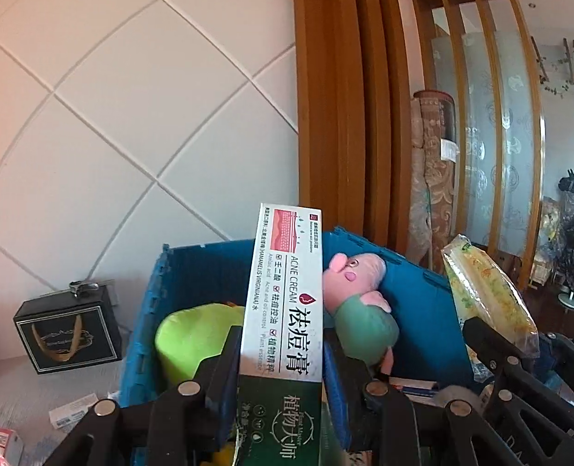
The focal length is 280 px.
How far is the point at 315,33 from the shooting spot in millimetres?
735

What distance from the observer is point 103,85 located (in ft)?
1.84

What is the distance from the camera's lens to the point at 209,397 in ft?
0.23

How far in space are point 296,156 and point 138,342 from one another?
0.81 metres

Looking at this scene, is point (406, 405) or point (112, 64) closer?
point (406, 405)

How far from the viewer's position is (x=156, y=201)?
71.4 cm

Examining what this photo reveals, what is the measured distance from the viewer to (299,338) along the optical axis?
10.8cm

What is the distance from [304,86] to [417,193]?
24.79 inches

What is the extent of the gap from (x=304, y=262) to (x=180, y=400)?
3.38 inches

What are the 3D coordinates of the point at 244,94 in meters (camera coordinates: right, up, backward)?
(-0.126, 0.423, -0.784)

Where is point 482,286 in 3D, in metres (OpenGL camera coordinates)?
(0.118, -0.028, -0.138)

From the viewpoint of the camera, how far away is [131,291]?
71.1cm

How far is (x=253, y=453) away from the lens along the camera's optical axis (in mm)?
77

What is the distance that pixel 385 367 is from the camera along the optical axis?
1.155 feet

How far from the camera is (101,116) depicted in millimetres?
582

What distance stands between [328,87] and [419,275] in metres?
0.66

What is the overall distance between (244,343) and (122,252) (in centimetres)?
72.2

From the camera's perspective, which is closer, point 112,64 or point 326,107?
point 112,64

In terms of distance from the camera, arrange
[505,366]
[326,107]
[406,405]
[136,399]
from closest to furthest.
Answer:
[406,405], [505,366], [136,399], [326,107]

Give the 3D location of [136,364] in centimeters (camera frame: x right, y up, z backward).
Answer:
(-12.5, -10.6, -19.2)

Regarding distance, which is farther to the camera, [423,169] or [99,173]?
[423,169]

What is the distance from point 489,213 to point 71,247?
169.1cm

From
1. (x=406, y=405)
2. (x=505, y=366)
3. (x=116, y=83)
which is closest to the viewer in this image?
(x=406, y=405)
